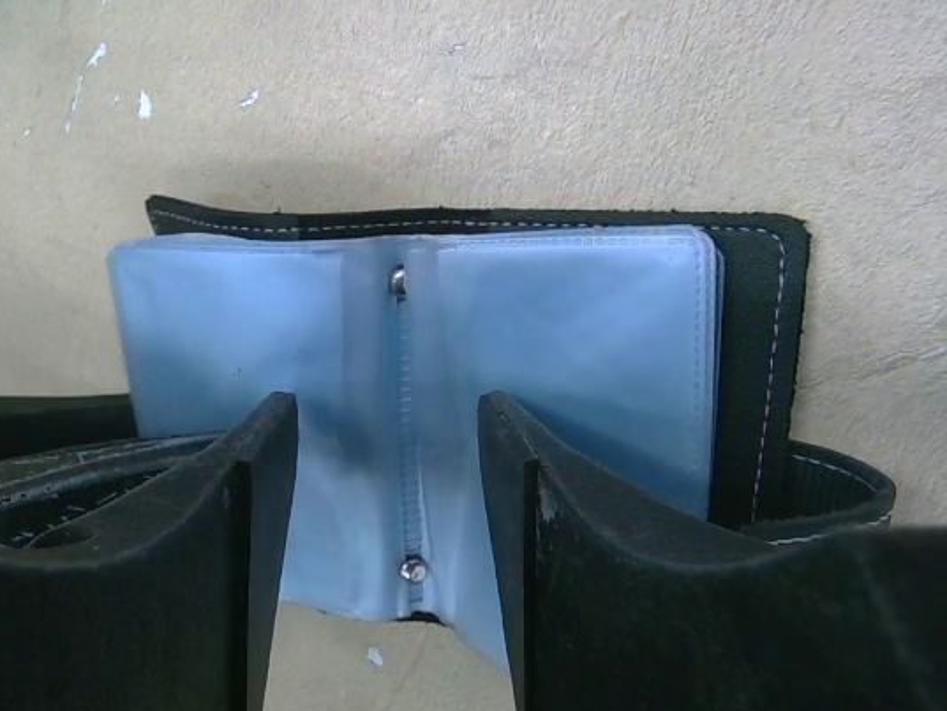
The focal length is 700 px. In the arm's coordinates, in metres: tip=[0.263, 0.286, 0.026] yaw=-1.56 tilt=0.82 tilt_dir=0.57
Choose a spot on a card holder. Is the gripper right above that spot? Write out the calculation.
Card holder: at (595, 344)
Spot straight below the gripper: (408, 396)
Offset right in the picture: about 0.041 m
Offset up in the picture: about 0.017 m
Picture right, in the arm's axes = (cos(yaw), sin(yaw)) = (cos(-1.56), sin(-1.56)) = (0.011, -1.000)
Picture up, in the arm's axes = (-sin(yaw), cos(yaw)) = (1.000, 0.011)
Move = offset right * picture right + offset up * picture up = 0.041 * (0.011, -1.000) + 0.017 * (1.000, 0.011) = (0.017, -0.041) m
Goal = tip + move = (0.263, 0.286) + (0.017, -0.041) = (0.280, 0.245) m
Length of the move = sqrt(0.017^2 + (-0.041)^2) = 0.044 m
Lined up (within 0.02 m)? 0.044 >= 0.02, so no
